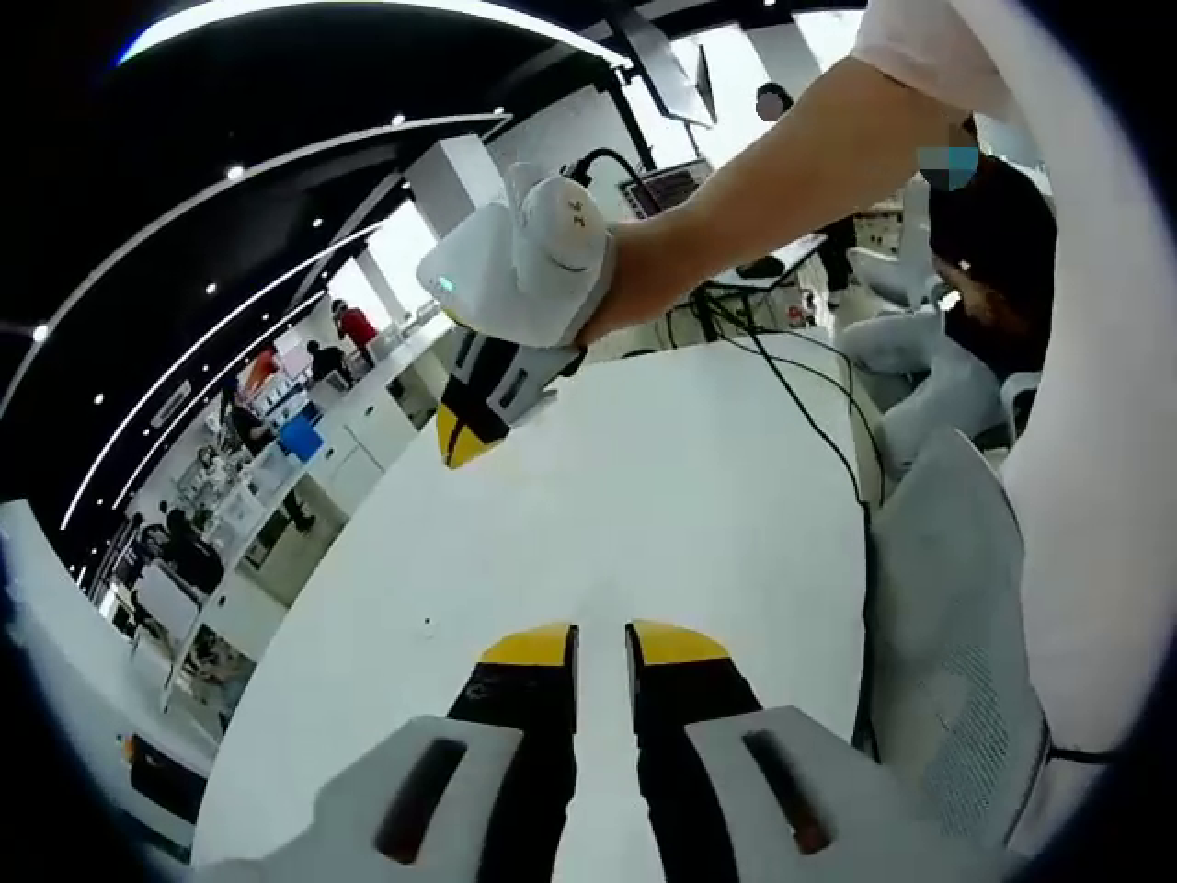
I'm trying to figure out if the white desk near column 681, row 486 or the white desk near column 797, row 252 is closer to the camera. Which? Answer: white desk near column 681, row 486
